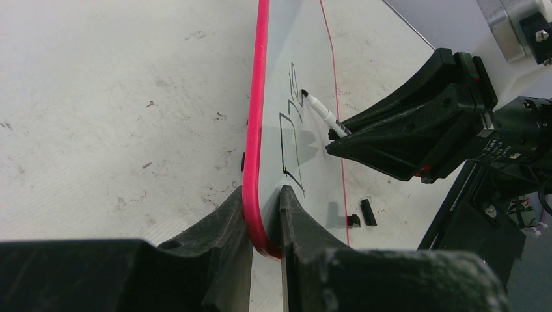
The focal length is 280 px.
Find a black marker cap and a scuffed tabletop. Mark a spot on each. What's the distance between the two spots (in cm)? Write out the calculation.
Black marker cap: at (368, 212), depth ≈ 42.3 cm
Scuffed tabletop: at (98, 97), depth ≈ 36.3 cm
Gap in the image plane ≈ 40.3 cm
Depth gap = 42.3 - 36.3 = 6.0 cm
Distance = √(gap in the image plane² + depth gap²) = √(40.3² + 6.0²) = 40.7 cm
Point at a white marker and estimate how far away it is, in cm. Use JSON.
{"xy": [322, 112], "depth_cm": 24.9}
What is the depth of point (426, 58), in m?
0.675
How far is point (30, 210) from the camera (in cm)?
28.9
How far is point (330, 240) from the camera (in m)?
0.076
